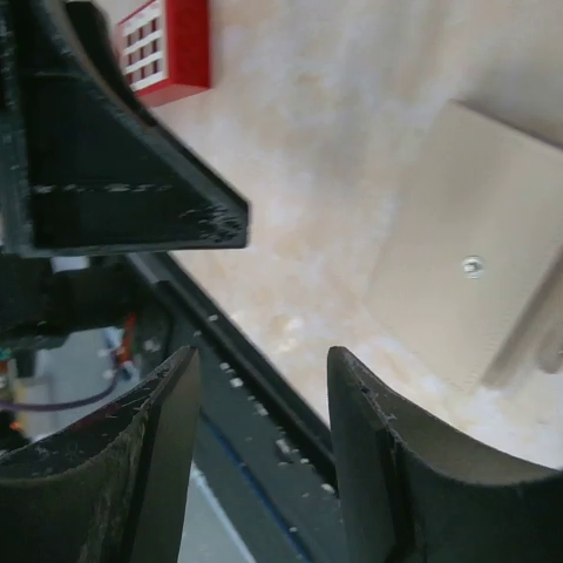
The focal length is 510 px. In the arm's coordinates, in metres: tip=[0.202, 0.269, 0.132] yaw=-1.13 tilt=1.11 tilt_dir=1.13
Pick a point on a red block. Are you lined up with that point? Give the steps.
Red block: at (164, 34)
Spot straight below the gripper: (457, 318)
Gap right in the picture ≈ -0.220 m
Gap up in the picture ≈ 0.171 m
Picture right, in the arm's axes = (cos(yaw), sin(yaw)) = (cos(-1.13), sin(-1.13)) = (0.427, -0.904)
Picture up, in the arm's axes = (-sin(yaw), cos(yaw)) = (0.904, 0.427)
Move = gap right × picture right + gap up × picture up = -0.220 × (0.427, -0.904) + 0.171 × (0.904, 0.427) = (0.061, 0.272) m
Target = tip + move = (0.202, 0.269) + (0.061, 0.272) = (0.263, 0.541) m
Length of the move = √(0.061² + 0.272²) = 0.279 m
Lined up (within 0.02 m)? 0.279 ≥ 0.02, so no
